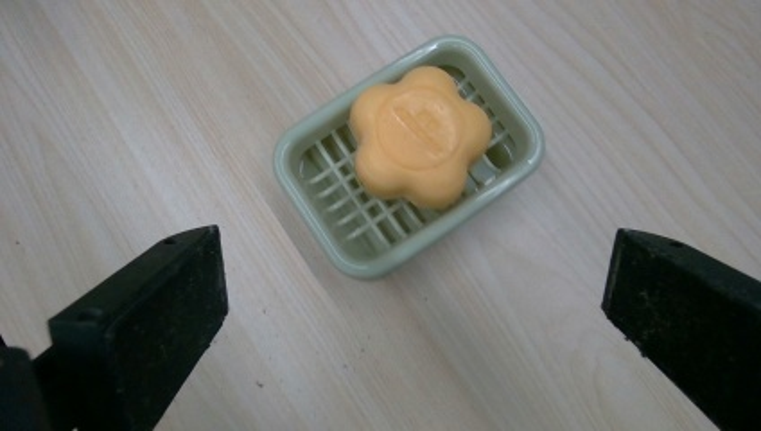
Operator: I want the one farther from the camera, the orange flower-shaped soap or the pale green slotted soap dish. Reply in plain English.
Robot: The more distant is the pale green slotted soap dish.
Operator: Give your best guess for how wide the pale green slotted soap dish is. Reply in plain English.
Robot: 4.7 inches, roughly.
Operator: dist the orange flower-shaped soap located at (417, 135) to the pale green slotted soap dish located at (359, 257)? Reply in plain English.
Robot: Somewhere around 2.7 inches.
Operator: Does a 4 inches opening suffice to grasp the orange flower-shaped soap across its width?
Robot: Yes
